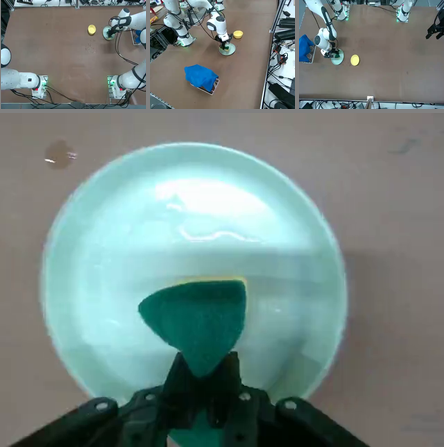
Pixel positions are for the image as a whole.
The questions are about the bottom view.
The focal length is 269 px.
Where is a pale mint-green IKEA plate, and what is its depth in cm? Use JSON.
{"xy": [104, 245], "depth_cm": 17.0}
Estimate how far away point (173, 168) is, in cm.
15.4
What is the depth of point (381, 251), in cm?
16.1
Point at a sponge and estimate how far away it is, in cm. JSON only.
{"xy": [198, 320], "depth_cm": 13.4}
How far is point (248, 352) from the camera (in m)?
0.176
